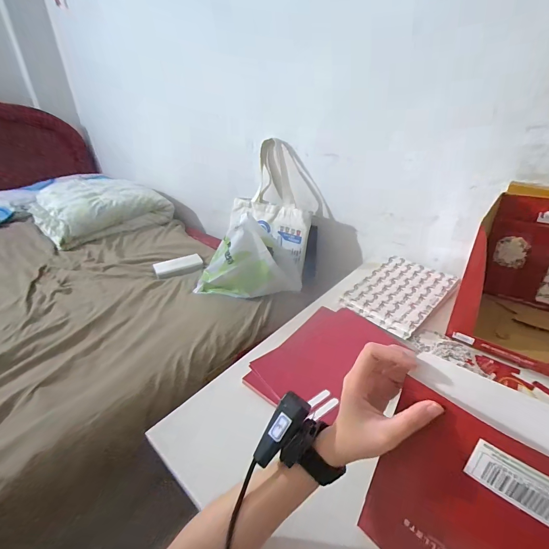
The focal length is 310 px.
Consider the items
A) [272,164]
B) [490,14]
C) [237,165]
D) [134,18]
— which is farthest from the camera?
[237,165]

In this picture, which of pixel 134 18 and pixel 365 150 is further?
pixel 134 18

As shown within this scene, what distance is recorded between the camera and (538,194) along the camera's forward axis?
61.5cm

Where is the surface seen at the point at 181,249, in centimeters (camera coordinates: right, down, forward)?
(-36.7, -9.9, 120.6)

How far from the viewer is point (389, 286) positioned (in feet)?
2.466

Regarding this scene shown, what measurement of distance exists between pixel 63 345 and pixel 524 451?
3.081 feet

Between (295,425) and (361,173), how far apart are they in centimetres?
79.2

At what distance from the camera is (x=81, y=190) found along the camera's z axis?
4.408 feet

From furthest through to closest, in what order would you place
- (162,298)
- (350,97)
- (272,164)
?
(272,164) > (162,298) > (350,97)

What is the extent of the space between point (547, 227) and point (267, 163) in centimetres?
80.4

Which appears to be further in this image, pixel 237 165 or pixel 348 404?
pixel 237 165

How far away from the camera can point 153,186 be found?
1.433 metres

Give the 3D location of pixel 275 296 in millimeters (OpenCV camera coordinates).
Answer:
(2, 67, 930)

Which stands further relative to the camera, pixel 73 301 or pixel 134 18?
pixel 134 18

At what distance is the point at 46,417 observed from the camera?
0.632 meters

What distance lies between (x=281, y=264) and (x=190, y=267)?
363 millimetres

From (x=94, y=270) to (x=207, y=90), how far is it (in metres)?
1.044

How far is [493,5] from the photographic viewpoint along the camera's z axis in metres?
0.572

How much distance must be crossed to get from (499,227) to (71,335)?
3.591 feet

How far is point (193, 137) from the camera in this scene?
149.9cm

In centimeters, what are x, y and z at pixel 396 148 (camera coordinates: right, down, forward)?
(32.5, -33.8, 81.7)

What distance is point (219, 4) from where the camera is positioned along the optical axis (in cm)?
142.6

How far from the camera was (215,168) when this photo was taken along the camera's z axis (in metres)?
1.626
